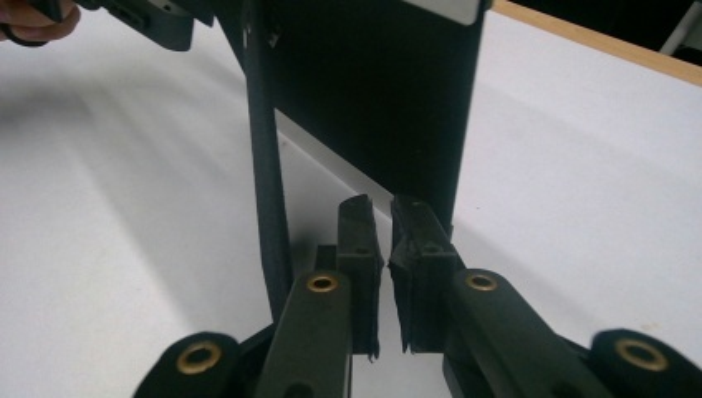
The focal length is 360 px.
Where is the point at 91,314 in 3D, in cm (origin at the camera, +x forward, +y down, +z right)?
(16.1, 5.2, -11.7)

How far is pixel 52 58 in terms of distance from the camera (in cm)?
30.2

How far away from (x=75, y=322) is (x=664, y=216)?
0.311 meters

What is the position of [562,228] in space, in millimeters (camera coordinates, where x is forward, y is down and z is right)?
(200, 16, 118)

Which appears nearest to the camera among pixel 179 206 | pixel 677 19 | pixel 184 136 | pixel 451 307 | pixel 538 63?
pixel 451 307

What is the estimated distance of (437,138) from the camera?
12.2 cm

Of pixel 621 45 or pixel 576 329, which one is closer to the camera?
pixel 576 329

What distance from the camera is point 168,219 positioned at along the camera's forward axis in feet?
0.648

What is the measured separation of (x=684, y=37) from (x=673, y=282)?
1.498 m

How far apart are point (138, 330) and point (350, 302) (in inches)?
5.42

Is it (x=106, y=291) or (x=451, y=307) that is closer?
(x=451, y=307)

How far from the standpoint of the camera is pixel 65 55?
0.307 metres

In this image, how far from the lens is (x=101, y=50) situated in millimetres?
315

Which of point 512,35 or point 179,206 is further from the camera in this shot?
point 512,35

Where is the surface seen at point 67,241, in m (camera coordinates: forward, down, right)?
(0.186, 0.022, -0.148)

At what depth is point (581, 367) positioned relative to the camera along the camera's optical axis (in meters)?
0.050

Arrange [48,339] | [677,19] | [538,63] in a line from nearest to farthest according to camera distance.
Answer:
1. [48,339]
2. [538,63]
3. [677,19]

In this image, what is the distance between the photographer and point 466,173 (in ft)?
0.744

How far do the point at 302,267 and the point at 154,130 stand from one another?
0.502ft

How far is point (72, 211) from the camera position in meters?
0.199

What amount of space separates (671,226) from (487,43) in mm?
221

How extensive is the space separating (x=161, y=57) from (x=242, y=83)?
0.285 feet

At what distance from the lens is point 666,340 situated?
0.161 m
